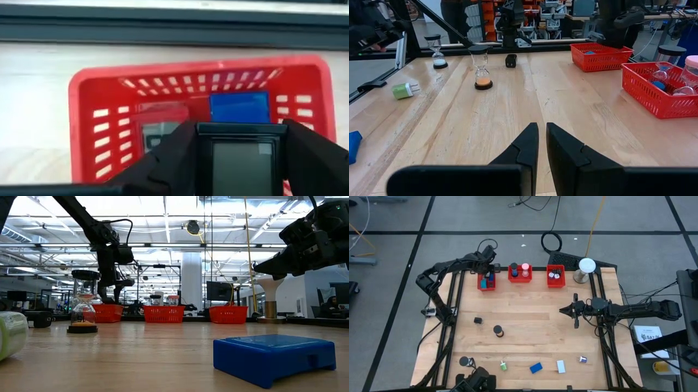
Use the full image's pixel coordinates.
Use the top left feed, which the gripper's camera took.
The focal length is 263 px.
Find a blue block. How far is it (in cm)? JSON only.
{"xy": [238, 106], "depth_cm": 14.7}
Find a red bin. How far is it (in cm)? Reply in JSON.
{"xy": [91, 116], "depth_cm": 12.0}
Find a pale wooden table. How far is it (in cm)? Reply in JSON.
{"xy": [9, 96], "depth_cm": 16.4}
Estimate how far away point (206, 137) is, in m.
0.098
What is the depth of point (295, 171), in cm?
9.2
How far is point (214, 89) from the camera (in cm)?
14.8
